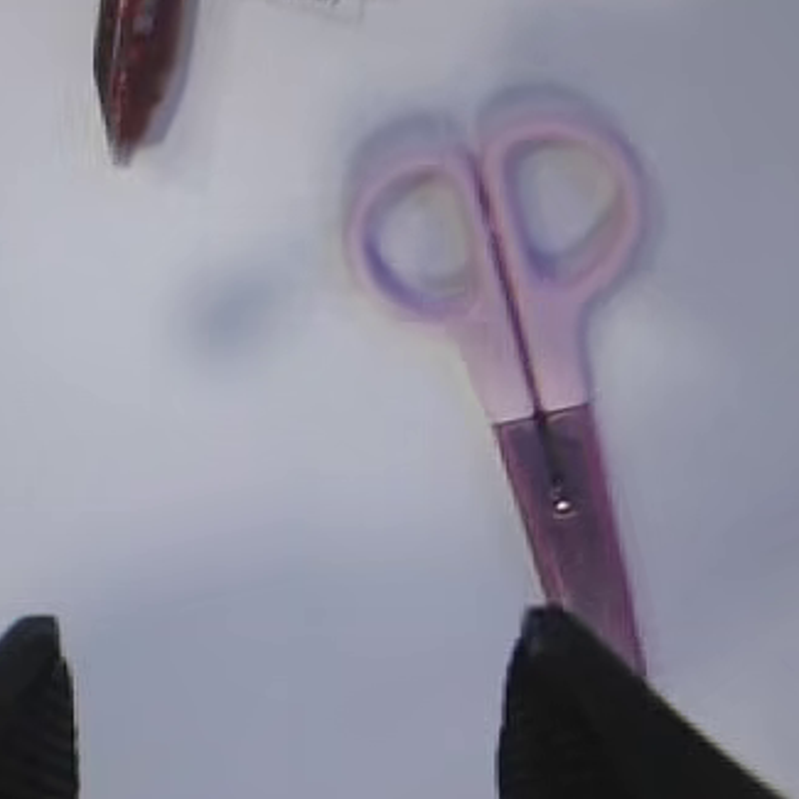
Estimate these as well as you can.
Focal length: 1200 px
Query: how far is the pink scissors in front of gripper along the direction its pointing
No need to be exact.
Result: about 11 cm
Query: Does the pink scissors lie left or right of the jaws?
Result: right
